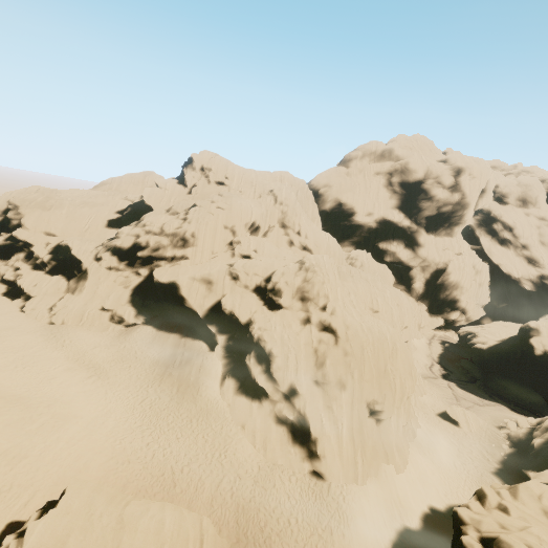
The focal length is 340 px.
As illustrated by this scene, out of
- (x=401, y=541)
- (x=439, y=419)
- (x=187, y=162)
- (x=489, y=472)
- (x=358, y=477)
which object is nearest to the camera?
(x=401, y=541)

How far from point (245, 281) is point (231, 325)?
6.28m

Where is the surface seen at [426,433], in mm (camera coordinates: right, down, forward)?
(16297, 16811, 36373)

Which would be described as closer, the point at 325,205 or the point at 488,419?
the point at 488,419

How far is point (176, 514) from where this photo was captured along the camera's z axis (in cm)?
1564

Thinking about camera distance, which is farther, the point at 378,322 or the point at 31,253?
the point at 31,253

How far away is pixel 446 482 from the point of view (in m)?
30.5

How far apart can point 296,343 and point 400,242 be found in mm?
51386

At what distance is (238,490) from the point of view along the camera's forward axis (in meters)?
23.1

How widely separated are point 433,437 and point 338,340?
1593cm

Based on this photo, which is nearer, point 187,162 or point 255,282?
point 255,282

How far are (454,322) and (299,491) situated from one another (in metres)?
64.9

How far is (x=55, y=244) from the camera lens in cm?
5275

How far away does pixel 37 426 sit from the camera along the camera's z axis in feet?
74.9

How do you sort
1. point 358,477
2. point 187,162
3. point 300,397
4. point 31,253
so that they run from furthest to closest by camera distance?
1. point 187,162
2. point 31,253
3. point 300,397
4. point 358,477

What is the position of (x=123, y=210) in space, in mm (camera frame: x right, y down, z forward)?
(-27687, -11928, 61359)

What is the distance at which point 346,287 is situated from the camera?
143ft

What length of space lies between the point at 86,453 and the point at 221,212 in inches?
1391

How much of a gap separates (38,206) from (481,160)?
3590 inches

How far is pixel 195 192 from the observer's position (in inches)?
2310

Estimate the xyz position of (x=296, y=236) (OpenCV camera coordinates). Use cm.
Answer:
(381, -663, 5718)

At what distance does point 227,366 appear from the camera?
34.2m

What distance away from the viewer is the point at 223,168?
2432 inches
